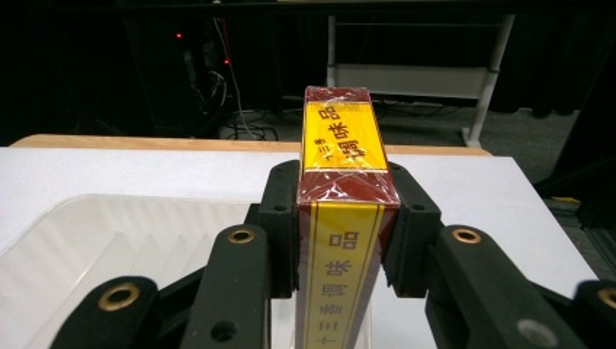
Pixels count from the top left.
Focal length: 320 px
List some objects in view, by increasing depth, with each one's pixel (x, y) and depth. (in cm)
1. white plastic tray: [84, 242], 25.3 cm
2. white metal stand: [407, 80], 163.3 cm

